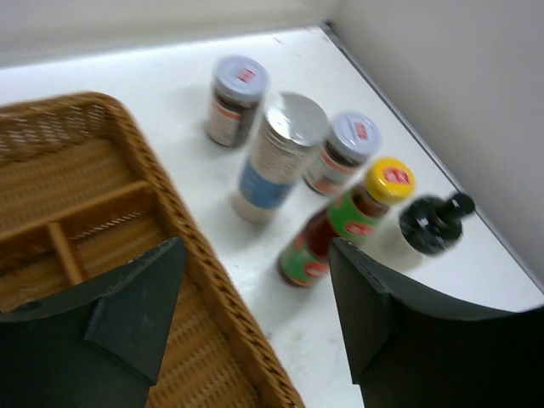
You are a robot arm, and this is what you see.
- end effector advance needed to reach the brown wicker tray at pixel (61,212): 0.092 m
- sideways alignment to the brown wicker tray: left by 0.168 m
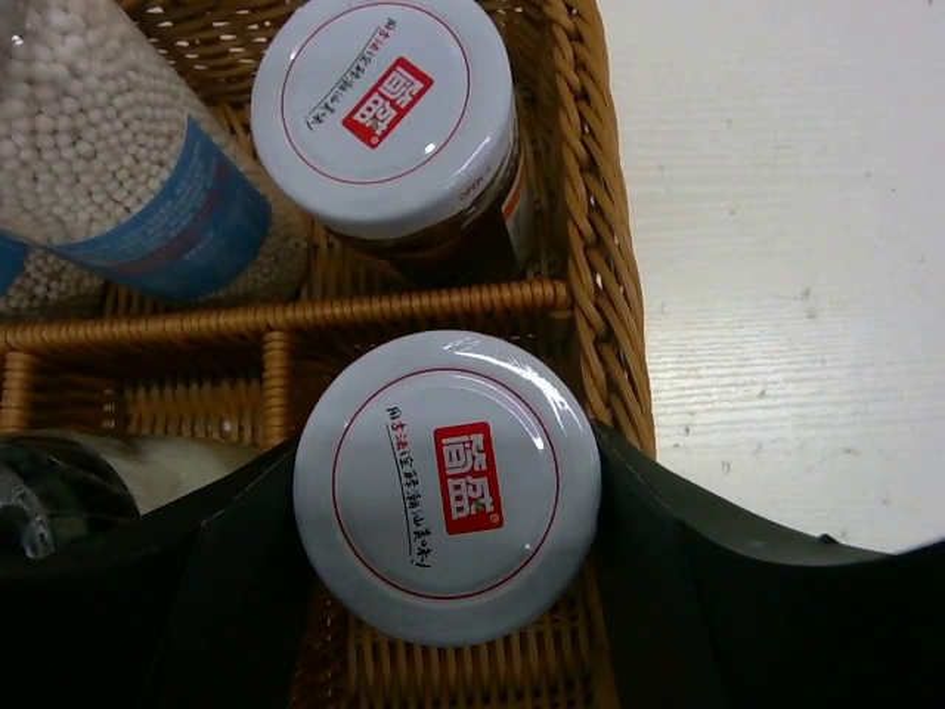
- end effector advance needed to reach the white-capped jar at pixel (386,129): 0.041 m
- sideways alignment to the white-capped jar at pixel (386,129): left by 0.014 m
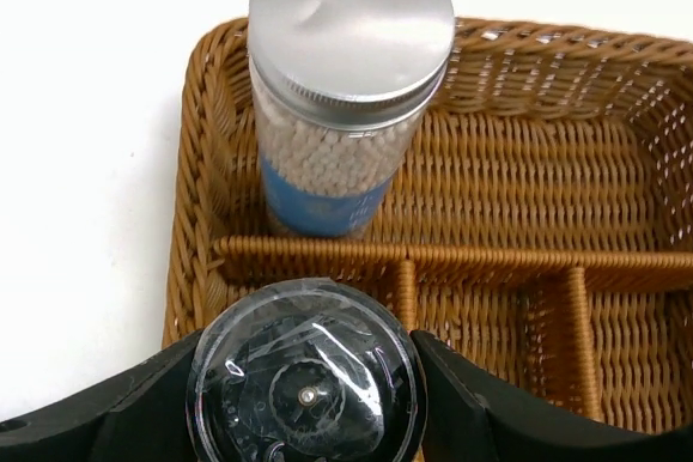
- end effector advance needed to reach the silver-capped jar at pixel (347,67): 0.042 m
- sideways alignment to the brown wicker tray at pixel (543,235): right by 0.136 m
